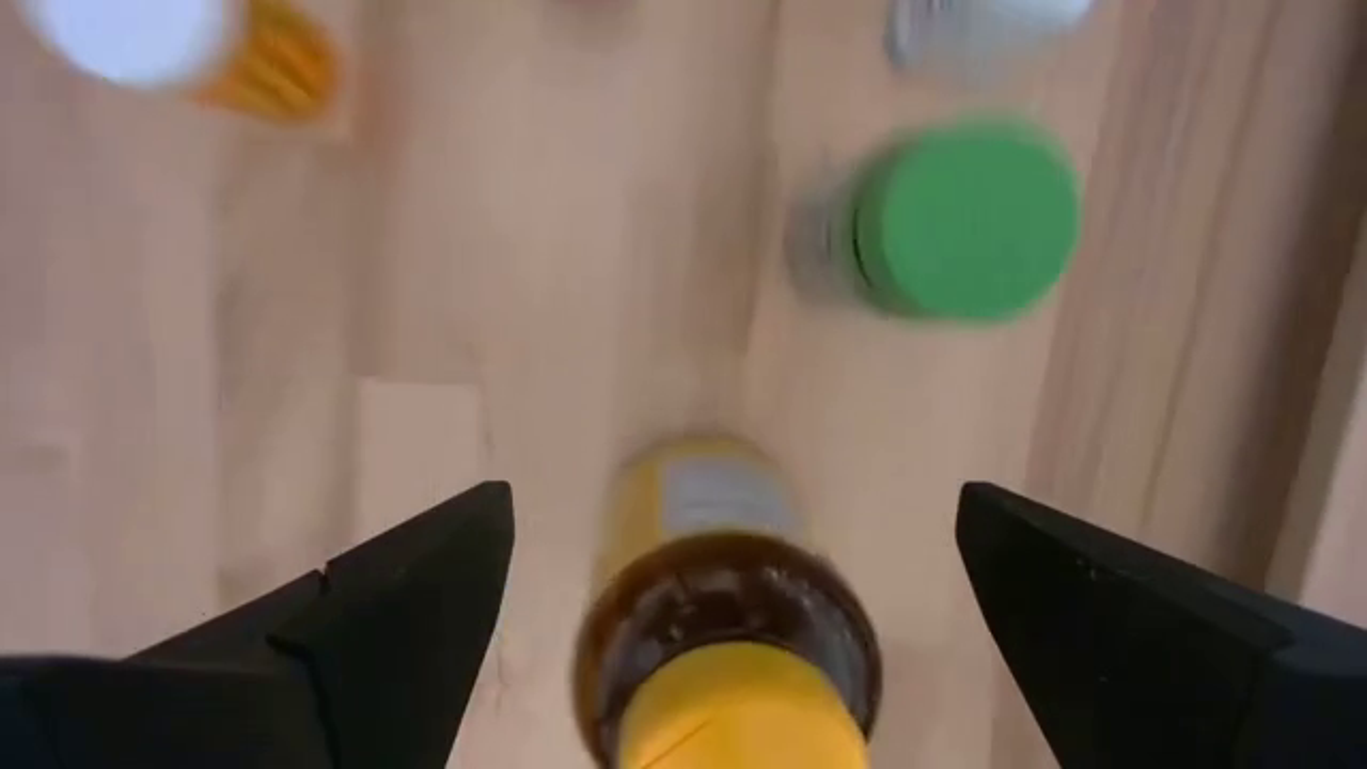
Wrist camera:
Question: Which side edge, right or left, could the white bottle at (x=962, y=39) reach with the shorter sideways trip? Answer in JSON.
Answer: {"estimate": "right"}

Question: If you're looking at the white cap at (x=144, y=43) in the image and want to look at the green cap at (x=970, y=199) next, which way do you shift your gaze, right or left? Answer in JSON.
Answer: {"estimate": "right"}

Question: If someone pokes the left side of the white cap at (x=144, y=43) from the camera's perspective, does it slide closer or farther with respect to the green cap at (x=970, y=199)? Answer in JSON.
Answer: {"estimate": "closer"}

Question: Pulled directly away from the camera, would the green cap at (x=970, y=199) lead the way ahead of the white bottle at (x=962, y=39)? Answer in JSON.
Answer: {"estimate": "no"}

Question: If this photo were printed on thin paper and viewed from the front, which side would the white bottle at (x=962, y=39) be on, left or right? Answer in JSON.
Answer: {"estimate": "right"}

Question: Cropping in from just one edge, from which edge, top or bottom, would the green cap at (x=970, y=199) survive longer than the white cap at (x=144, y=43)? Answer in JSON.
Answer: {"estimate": "top"}

